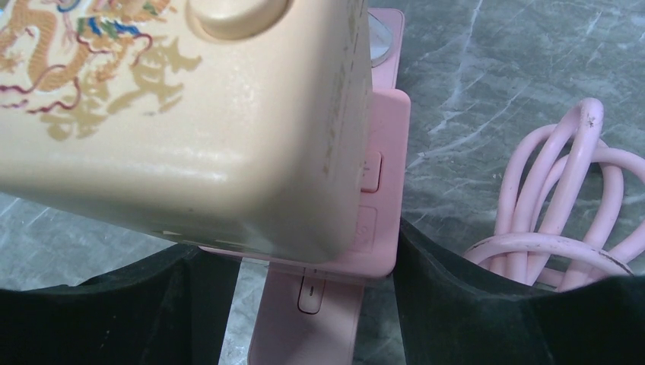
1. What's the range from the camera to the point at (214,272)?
0.109 meters
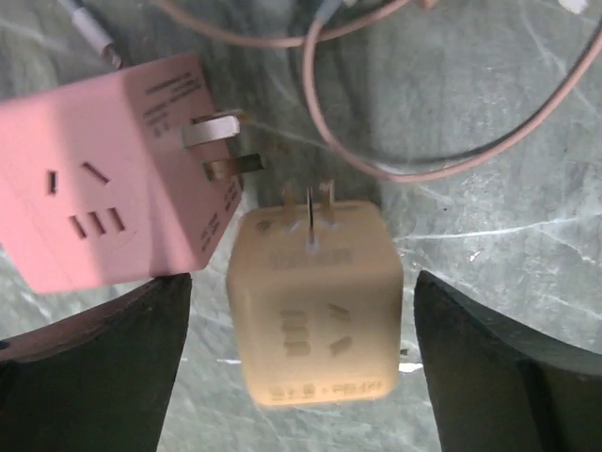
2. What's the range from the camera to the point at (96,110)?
0.103 meters
